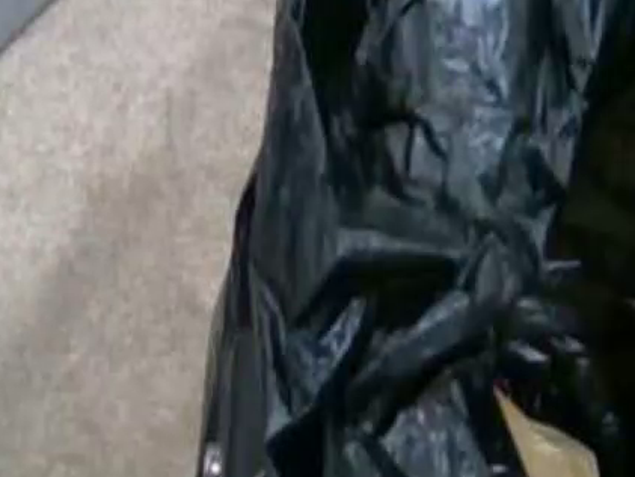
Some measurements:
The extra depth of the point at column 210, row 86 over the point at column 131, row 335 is 12.5 cm.
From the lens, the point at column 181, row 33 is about 61.3 cm away.
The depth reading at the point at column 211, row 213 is 52.8 cm.
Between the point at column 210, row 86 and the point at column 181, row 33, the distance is 5.1 cm.
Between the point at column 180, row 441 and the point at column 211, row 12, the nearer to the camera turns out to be the point at column 180, row 441.
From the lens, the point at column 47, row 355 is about 44.6 cm away.
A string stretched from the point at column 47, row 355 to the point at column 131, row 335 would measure 5.3 cm.
